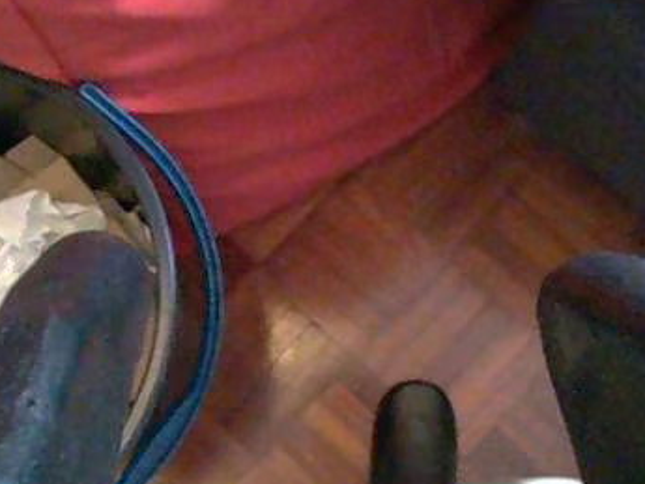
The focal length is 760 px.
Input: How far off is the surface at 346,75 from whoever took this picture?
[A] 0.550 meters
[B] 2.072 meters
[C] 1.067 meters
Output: [A] 0.550 meters
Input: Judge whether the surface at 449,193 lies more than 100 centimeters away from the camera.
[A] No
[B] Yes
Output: [A] No
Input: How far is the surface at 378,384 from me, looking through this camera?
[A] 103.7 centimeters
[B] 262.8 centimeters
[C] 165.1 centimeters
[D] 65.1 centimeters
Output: [D] 65.1 centimeters
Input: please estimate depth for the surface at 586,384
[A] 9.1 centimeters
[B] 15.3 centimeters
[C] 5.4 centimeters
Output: [A] 9.1 centimeters
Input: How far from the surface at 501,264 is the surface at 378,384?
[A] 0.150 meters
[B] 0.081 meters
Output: [A] 0.150 meters
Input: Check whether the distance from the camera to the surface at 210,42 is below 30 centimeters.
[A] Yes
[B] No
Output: [B] No
